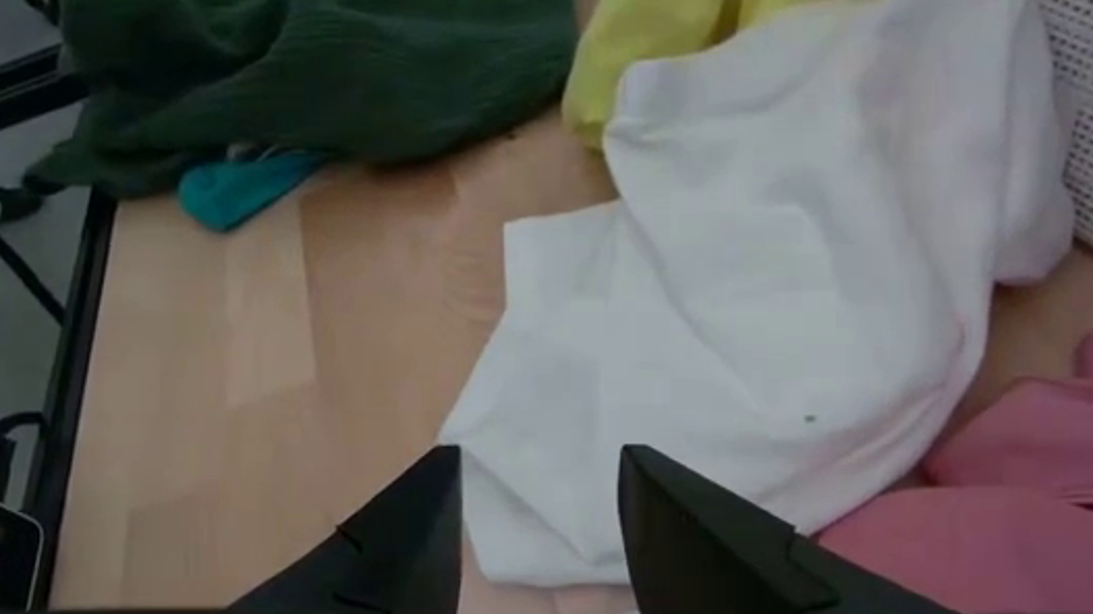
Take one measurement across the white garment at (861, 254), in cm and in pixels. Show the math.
Physical size ≈ 20.7 cm
Opposite edges: (483, 356), (1067, 199)
Size in pixels = √((1067 - 483)² + (356 - 199)²) = 605 px
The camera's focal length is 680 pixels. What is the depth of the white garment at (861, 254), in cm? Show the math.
Depth = focal length × physical size / size in pixels = 680 × 20.7 / 605 = 23.3 cm
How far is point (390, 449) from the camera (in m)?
0.266
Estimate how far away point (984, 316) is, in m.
0.203
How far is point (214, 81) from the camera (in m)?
0.378
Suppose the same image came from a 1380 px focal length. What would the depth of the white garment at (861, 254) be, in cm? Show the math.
Depth = focal length × physical size / size in pixels = 1380 × 20.7 / 605 = 47.2 cm
